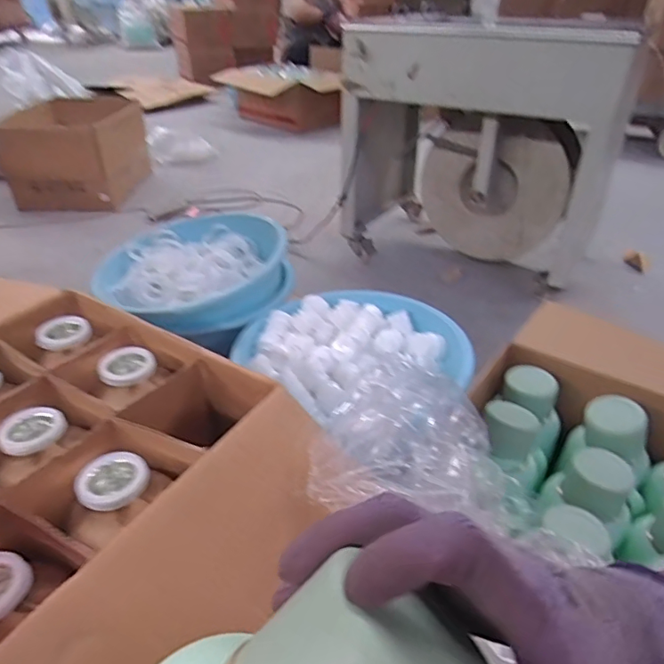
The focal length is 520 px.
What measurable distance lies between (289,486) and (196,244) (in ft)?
2.39

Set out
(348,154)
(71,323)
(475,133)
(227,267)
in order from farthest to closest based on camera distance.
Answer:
(348,154) > (475,133) > (227,267) > (71,323)

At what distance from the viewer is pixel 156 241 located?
3.566ft

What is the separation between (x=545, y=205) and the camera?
163.3cm

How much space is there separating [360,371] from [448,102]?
3.568 feet

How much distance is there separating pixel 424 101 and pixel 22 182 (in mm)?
1673

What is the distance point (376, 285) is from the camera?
1.88 meters

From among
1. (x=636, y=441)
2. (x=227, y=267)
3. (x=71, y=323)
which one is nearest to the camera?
(x=71, y=323)

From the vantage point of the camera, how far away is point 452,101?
1553 mm

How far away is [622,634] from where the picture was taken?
20.9 centimetres

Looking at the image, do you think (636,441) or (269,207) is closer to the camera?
(636,441)

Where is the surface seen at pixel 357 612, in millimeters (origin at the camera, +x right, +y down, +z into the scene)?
(8, 89, 163)

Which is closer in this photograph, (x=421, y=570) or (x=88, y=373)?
(x=421, y=570)

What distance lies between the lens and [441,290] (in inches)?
69.35

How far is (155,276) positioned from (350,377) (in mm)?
431

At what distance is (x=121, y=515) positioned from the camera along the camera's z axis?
1.487ft

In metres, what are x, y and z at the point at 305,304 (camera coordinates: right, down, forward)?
(-0.045, -0.046, 0.901)

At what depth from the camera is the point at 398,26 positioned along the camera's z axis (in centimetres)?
155.1

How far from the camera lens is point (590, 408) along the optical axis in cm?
82.7

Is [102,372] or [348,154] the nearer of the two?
[102,372]

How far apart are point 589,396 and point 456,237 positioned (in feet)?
3.55

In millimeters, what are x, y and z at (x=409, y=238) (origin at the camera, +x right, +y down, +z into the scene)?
(323, -389, 2193)

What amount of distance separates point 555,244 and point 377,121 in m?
0.76
